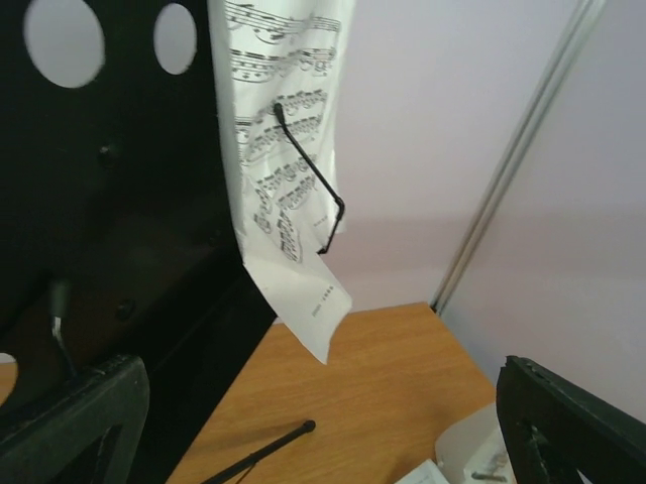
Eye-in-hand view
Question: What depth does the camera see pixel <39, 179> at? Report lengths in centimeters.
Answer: 10.3

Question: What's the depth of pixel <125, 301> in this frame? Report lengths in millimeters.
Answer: 153

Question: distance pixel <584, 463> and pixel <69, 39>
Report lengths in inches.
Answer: 5.5

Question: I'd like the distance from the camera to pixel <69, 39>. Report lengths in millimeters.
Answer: 98

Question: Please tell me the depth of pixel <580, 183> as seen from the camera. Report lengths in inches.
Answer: 27.2

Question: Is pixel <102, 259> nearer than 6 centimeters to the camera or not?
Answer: Nope

